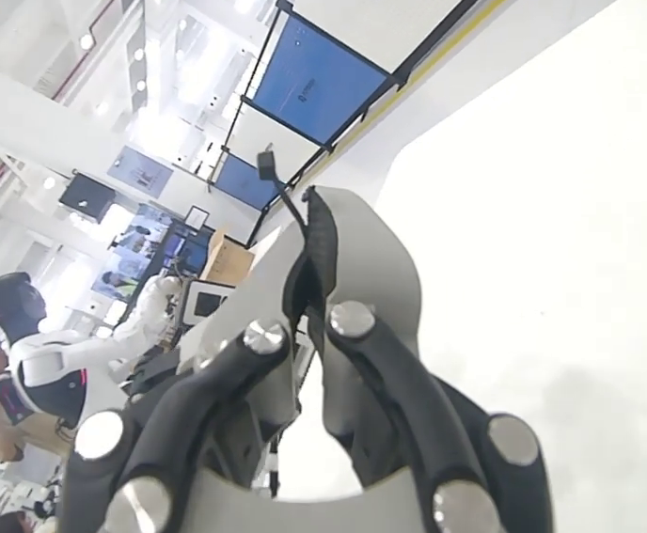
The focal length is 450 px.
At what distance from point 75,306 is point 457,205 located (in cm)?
587.5

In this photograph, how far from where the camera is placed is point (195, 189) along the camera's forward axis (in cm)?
534.8

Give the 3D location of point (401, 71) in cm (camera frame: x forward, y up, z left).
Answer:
(291.0, 140.4, -57.5)

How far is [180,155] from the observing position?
592.7 centimetres

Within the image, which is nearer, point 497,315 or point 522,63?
point 497,315

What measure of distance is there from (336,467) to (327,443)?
0.138 ft

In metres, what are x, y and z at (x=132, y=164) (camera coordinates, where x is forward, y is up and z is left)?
(5.086, 1.297, 2.325)

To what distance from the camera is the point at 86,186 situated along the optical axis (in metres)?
5.107

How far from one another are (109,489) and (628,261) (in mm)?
301

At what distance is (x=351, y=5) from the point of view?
8.533 feet

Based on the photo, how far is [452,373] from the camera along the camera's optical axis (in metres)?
0.367

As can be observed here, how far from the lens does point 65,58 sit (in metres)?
5.021

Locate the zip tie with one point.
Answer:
[286, 192]

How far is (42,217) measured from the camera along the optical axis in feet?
17.312

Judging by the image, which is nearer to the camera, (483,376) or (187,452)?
(187,452)

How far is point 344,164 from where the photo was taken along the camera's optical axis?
344.0cm

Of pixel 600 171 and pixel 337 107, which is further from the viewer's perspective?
pixel 337 107
